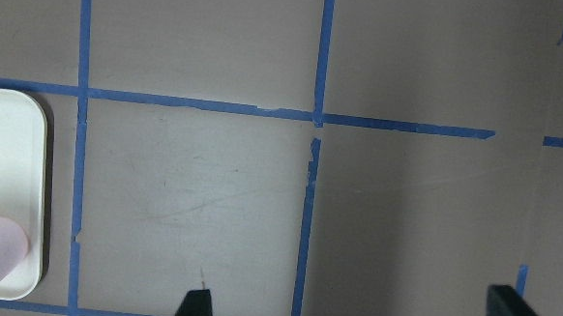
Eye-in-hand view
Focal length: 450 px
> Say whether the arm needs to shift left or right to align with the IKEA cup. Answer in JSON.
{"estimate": "left"}
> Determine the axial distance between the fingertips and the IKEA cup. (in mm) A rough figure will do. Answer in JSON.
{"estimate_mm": 281}
